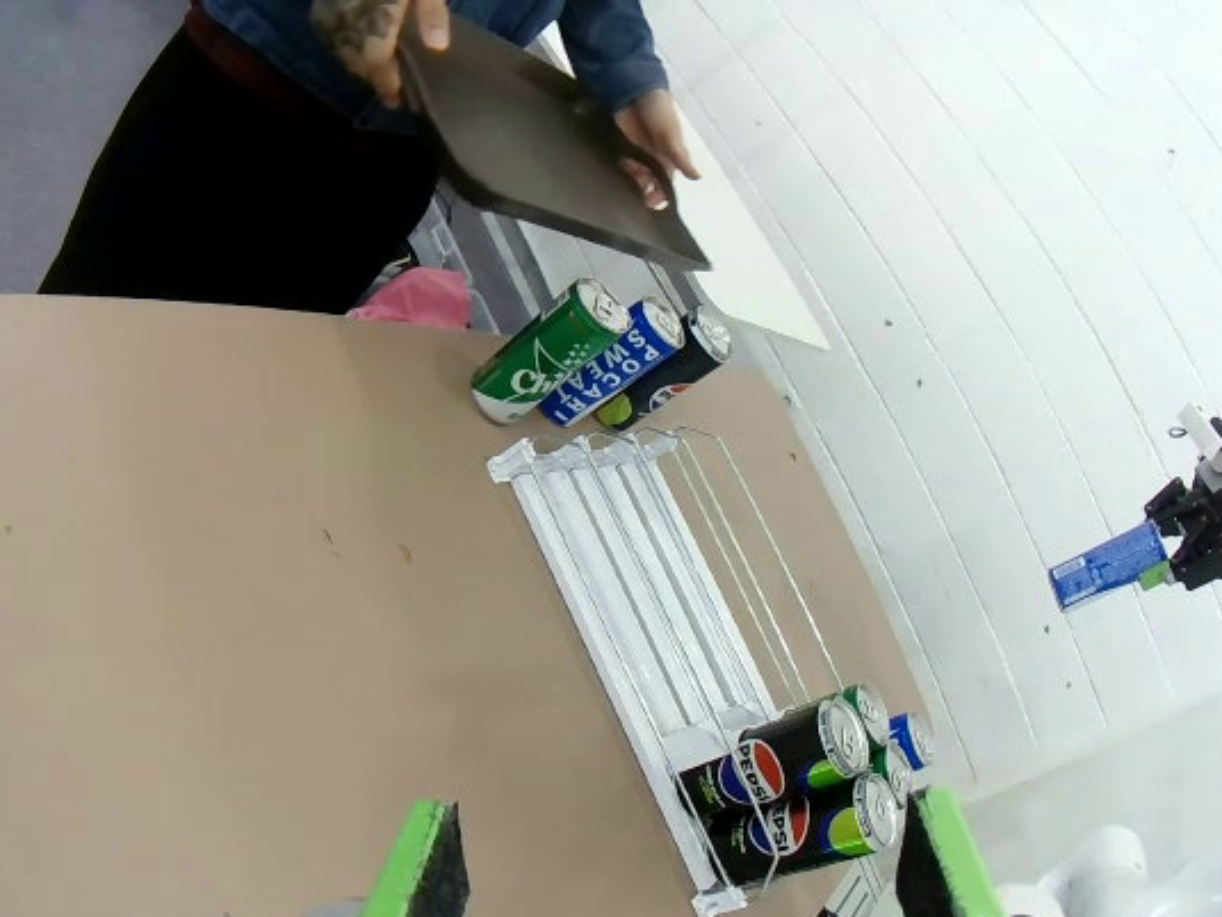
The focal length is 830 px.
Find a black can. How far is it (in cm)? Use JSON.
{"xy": [705, 352], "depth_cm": 68.9}
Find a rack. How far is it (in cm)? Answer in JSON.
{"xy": [675, 580], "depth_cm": 72.6}
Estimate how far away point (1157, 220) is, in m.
1.393
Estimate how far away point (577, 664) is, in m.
0.592
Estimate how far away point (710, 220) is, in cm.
141.7
